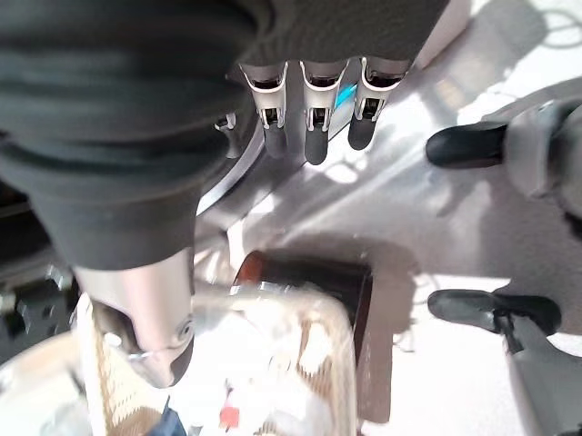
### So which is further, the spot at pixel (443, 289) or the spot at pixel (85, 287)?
the spot at pixel (443, 289)

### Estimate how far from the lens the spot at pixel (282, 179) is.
661 millimeters

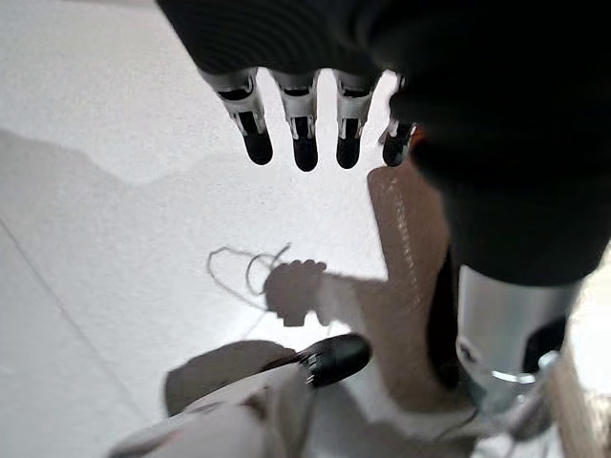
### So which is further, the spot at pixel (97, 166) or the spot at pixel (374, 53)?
the spot at pixel (97, 166)

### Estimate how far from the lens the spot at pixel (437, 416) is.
537 millimeters

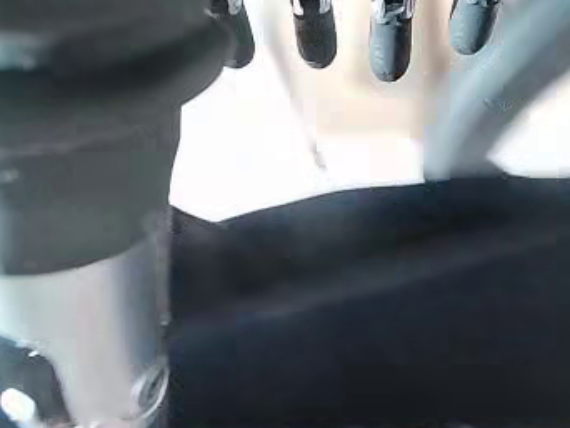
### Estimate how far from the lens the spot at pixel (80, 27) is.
47 millimeters

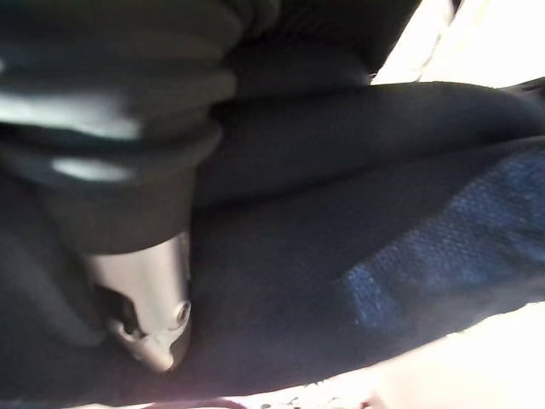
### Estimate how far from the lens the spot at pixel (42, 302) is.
67 millimeters

